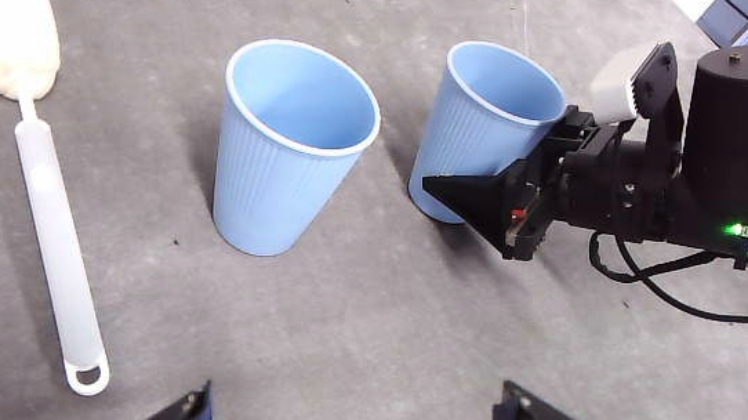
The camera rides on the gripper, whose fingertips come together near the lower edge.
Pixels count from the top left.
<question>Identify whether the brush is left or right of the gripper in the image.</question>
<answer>left</answer>
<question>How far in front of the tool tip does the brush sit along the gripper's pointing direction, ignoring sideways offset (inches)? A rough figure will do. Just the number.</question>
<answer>8</answer>
